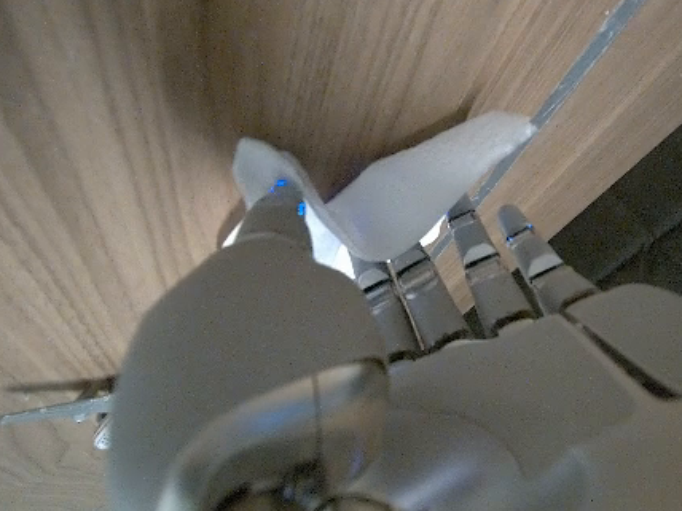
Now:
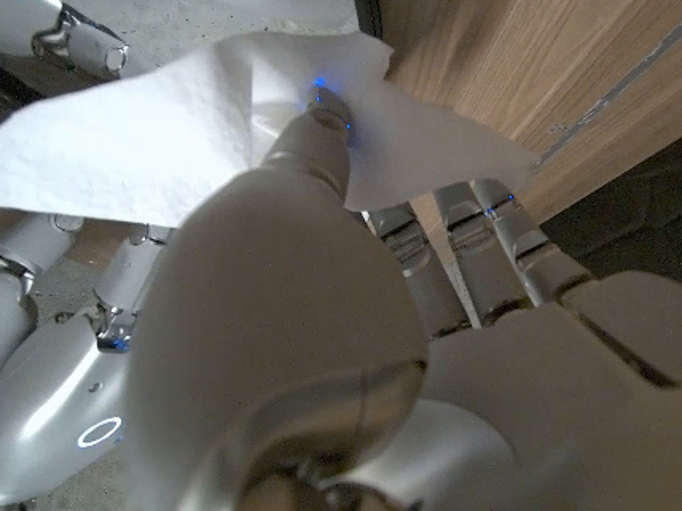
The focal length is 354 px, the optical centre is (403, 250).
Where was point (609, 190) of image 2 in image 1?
[474, 316]
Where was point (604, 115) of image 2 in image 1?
[438, 271]
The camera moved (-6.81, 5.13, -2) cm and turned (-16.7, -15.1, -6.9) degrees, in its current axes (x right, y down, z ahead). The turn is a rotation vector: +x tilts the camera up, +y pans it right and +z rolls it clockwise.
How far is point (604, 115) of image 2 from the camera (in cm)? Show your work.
Match in image 1: (438, 271)
Lens distortion: small, but non-square pixels can throw off triangulation
Estimated depth ≈ 35.0 cm
